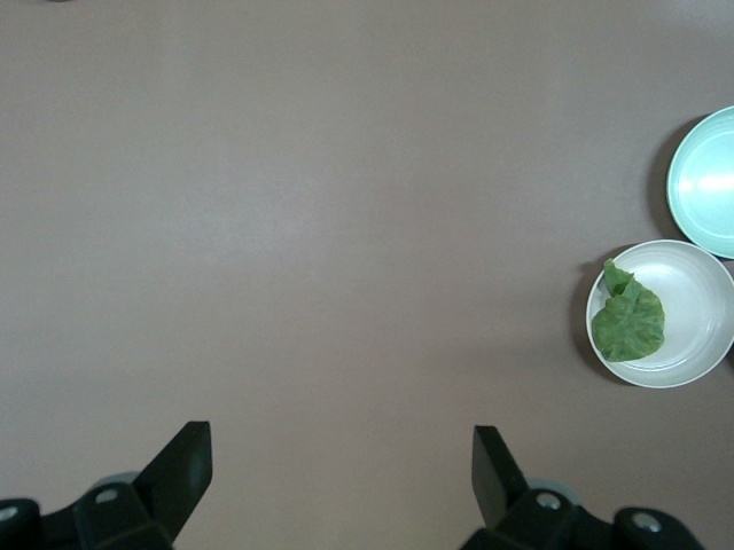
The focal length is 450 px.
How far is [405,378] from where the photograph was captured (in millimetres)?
629

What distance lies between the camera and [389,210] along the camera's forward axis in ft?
2.01

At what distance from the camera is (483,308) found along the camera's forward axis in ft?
2.02

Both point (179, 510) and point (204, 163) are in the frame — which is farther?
point (204, 163)

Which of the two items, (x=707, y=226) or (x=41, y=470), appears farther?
(x=41, y=470)

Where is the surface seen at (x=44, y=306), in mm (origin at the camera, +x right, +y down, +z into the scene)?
(-479, 39, 646)

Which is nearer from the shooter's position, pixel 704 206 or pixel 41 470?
pixel 704 206

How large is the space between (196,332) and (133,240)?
6.31 inches

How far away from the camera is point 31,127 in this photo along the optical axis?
2.056ft

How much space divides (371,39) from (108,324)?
0.55 m

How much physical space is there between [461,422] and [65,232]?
63.0 cm

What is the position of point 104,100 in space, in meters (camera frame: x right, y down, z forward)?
(-0.373, -0.253, 0.619)

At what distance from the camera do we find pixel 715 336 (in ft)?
1.93

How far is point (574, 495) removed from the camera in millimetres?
629

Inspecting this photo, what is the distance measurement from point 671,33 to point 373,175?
1.413 feet

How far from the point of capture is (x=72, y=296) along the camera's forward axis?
2.110ft

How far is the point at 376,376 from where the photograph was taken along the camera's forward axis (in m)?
0.63
